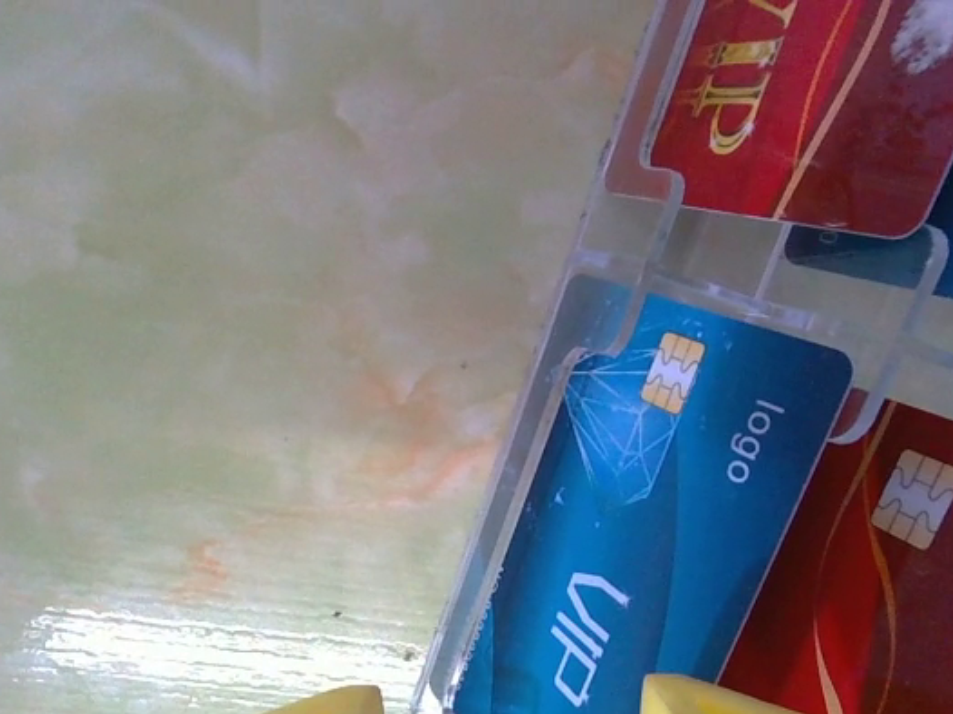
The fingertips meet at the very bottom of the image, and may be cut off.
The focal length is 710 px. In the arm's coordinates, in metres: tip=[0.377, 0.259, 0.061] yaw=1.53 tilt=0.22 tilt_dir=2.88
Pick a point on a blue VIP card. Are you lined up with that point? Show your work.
Blue VIP card: at (640, 597)
Spot straight below the gripper: (501, 602)
Error right in the picture ≈ 0.020 m
Error up in the picture ≈ 0.010 m
Picture right, in the arm's axes = (cos(yaw), sin(yaw)) = (cos(1.53), sin(1.53)) = (0.041, 0.999)
Picture up, in the arm's axes = (-sin(yaw), cos(yaw)) = (-0.999, 0.041)
Move = error right * picture right + error up * picture up = 0.020 * (0.041, 0.999) + 0.010 * (-0.999, 0.041) = (-0.009, 0.020) m
New position = tip + move = (0.377, 0.259) + (-0.009, 0.020) = (0.368, 0.279) m
Length of the move = sqrt((-0.009)^2 + 0.020^2) = 0.022 m
Lined up (within 0.02 m)? 0.022 >= 0.02, so no
